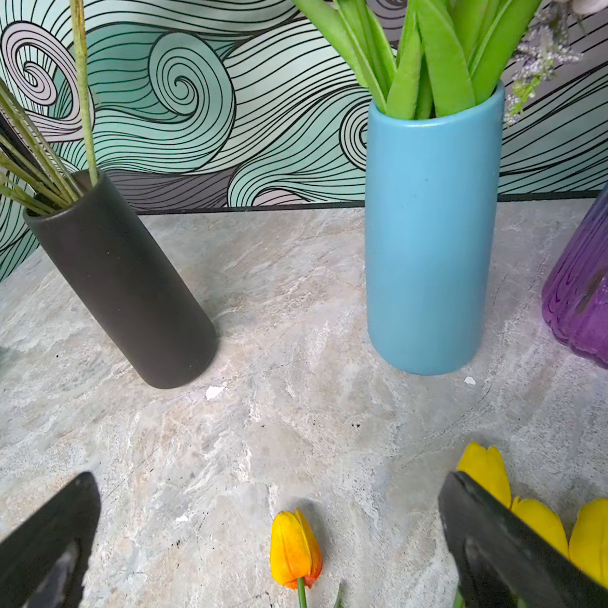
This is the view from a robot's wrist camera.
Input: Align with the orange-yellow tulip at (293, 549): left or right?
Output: right
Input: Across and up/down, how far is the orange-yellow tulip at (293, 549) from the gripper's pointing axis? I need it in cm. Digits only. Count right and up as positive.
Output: 1.8, -16.5
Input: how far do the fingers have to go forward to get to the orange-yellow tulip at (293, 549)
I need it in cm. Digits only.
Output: 7.8
